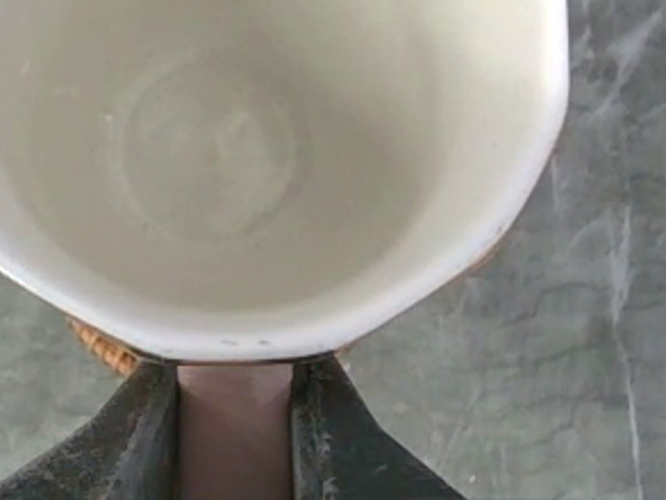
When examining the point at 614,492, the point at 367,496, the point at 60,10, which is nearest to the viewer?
the point at 367,496

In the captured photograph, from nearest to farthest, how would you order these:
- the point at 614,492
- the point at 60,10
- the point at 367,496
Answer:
the point at 367,496
the point at 60,10
the point at 614,492

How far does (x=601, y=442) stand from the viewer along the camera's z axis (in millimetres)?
268

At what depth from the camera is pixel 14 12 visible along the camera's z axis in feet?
0.42

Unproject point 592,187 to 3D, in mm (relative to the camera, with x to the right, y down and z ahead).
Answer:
(71, -17, 276)

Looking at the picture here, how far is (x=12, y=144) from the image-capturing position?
13.0 centimetres

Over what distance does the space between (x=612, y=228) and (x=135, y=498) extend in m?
0.21

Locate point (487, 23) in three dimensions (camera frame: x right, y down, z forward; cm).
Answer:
(2.1, -3.1, 13.5)

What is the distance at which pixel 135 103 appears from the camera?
6.42 inches

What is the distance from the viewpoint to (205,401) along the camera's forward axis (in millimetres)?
116

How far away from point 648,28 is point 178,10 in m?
0.17

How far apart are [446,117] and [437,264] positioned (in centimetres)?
3.6

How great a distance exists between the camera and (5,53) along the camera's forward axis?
5.10 inches

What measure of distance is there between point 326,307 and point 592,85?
0.19m

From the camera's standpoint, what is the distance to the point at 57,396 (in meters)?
0.26

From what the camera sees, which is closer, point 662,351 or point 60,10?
point 60,10

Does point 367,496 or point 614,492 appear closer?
point 367,496

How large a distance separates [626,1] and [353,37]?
0.15 metres

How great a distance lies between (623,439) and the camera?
0.880ft

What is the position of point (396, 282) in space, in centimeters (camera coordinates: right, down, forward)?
(0.7, 0.4, 11.8)

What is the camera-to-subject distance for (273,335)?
112 mm
